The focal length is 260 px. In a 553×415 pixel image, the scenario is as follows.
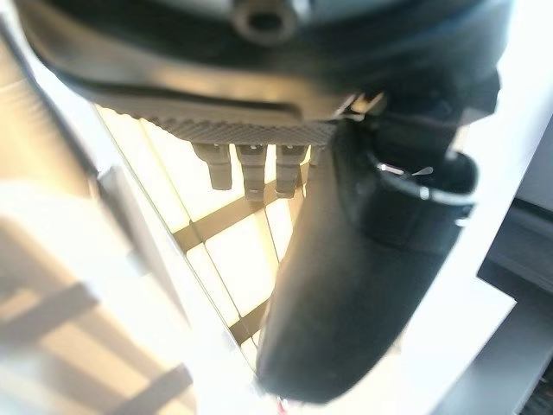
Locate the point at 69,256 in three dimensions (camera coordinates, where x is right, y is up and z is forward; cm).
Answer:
(-16.2, -2.5, 19.7)

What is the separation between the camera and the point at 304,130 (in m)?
0.071

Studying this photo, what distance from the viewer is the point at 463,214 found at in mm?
54

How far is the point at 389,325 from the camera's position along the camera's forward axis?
6.5 cm

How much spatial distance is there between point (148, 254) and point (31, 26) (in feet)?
0.765

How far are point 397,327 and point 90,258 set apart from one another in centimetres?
22.8

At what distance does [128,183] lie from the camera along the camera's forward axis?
229mm

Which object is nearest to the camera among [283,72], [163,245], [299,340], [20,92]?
[283,72]

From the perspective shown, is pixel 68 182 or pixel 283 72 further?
pixel 68 182

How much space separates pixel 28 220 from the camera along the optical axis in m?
0.180

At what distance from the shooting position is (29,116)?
0.170 m

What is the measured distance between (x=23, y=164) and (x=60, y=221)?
4.4cm

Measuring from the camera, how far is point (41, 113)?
0.561 feet

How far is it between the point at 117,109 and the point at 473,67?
0.247 ft

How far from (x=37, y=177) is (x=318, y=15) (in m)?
0.223

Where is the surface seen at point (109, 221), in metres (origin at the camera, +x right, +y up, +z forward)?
(-0.150, 0.000, 0.222)

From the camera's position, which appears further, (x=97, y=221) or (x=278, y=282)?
(x=97, y=221)

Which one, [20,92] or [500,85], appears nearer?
[500,85]

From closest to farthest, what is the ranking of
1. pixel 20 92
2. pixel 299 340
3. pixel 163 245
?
pixel 299 340 → pixel 20 92 → pixel 163 245

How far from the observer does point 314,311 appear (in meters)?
0.068

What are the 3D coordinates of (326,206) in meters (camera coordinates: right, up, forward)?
(0.008, 0.003, 0.059)

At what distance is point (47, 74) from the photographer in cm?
16.1
